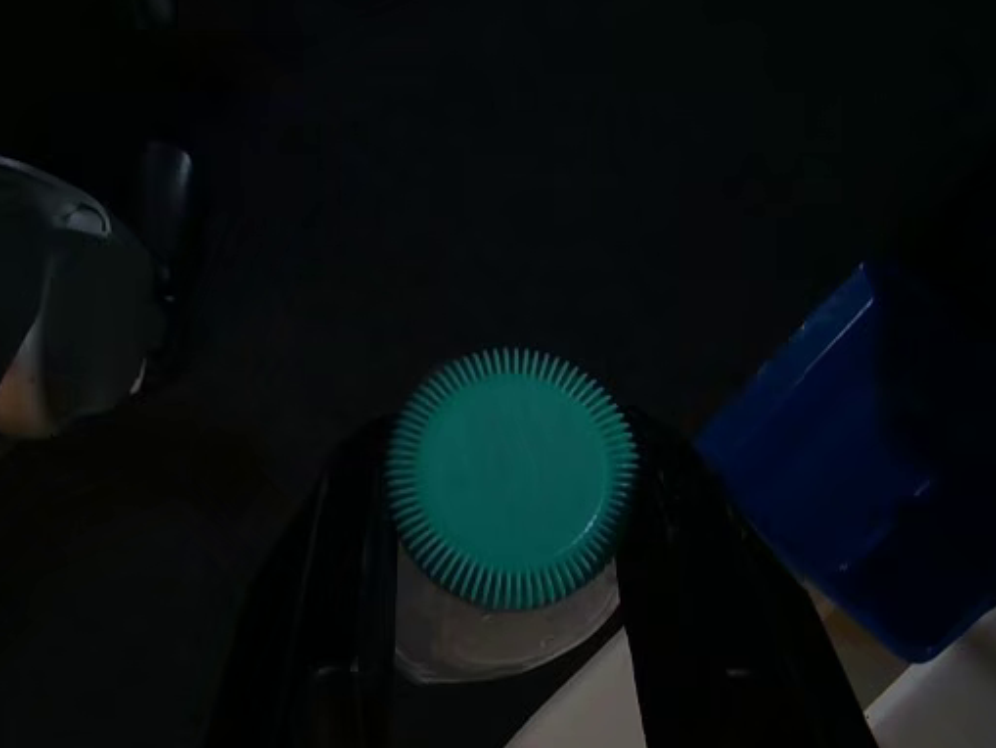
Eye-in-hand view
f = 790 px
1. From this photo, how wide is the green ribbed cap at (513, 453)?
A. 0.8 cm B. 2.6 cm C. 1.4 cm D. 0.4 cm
B.
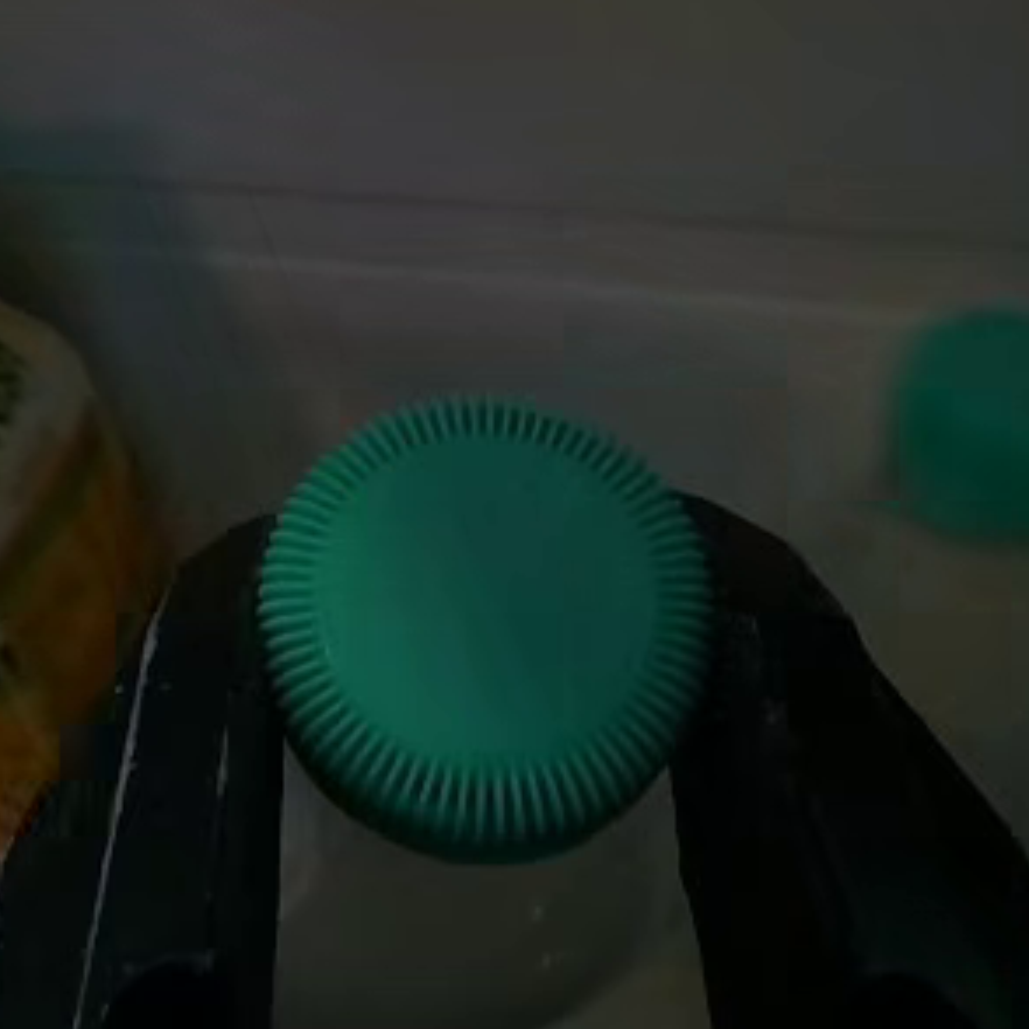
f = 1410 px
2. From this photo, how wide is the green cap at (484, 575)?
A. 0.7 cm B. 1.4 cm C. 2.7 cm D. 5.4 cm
C.
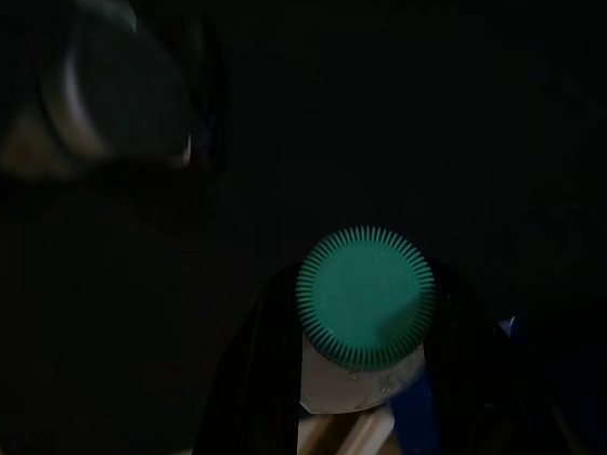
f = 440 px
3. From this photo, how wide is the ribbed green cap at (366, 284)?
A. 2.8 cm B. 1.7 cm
A.
